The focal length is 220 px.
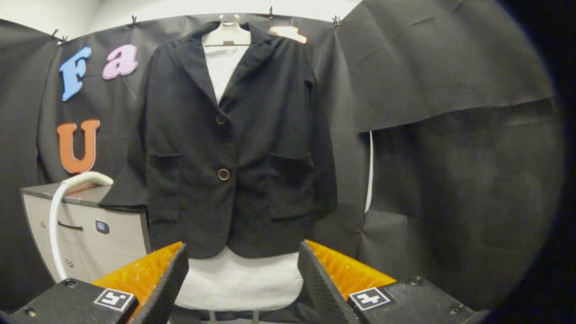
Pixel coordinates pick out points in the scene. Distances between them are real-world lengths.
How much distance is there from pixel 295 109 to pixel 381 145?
25.65 inches

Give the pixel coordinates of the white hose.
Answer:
(54, 218)

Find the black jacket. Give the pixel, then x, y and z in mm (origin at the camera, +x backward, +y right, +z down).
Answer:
(233,143), at (-414, -107, -42)

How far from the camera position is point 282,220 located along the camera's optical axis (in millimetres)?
417

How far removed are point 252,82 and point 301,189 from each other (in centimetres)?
28.3

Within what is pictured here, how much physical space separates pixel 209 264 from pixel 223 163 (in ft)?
0.806

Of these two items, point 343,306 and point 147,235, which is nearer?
point 343,306

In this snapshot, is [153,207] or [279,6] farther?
[279,6]

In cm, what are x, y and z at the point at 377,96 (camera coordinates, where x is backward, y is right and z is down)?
(-81.4, 38.5, -30.6)

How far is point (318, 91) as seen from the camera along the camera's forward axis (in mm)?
512

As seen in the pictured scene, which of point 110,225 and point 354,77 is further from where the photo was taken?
point 354,77

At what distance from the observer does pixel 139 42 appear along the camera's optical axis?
733 mm

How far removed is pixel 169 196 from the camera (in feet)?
1.219

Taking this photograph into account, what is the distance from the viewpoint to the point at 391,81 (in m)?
0.709

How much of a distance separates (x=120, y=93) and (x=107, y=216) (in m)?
0.729

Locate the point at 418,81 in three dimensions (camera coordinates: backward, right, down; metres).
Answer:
(-0.575, 0.456, -0.297)

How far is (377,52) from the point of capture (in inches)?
29.38

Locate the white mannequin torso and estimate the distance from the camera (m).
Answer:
(241,282), 0.379 m

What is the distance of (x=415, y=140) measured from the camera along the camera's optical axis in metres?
0.709

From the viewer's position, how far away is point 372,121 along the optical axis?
86.2 cm
